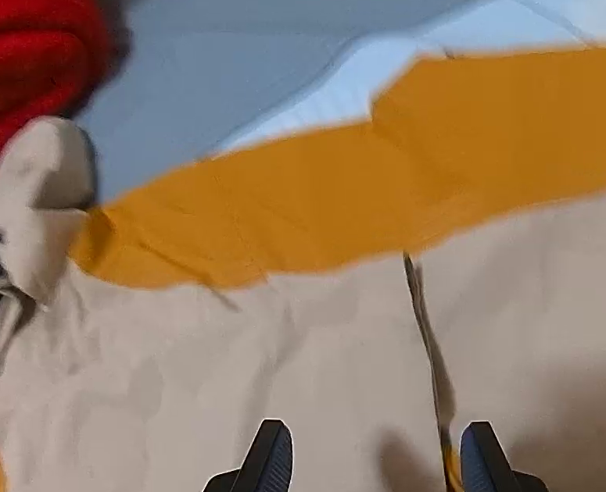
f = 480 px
distance camera the spot at (504, 172)
Answer in cm. Leave out the unit.
21.3
From the camera's point of view, is the spot at (535, 161) more than 10 cm away? Return a boolean.
True
Depth estimate for the spot at (351, 451), please. Answer in cm. Leave out the unit.
18.9
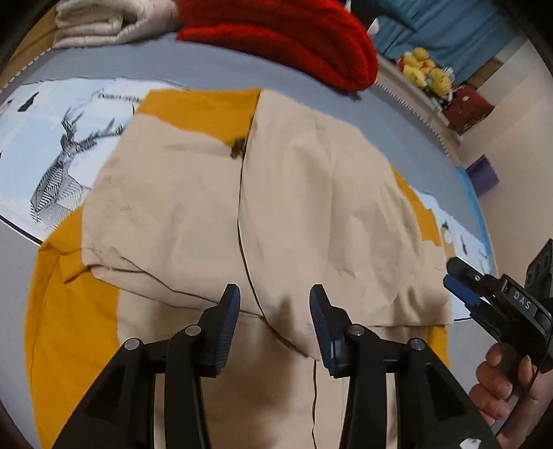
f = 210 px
distance camera the spot at (392, 255)
Answer in cm. Leave out the unit.
22.8
From the camera's point of view, is the spot at (98, 279) more than 30 cm away? Return a boolean.
False
Depth estimate for the spot at (177, 115), please. Answer in cm. Leave out the unit.
20.6
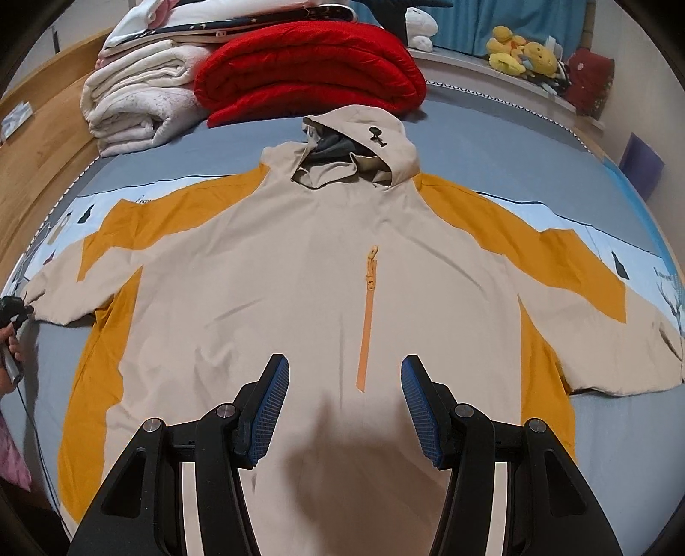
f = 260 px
distance camera the spot at (186, 378)
Answer in cm. Leave out the unit.
21.3
From the camera's point of view, is the spot at (200, 352) more than 10 cm away? Return a boolean.
True
Depth estimate for the spot at (157, 448), please. Answer in cm. Leave out the unit.
5.2
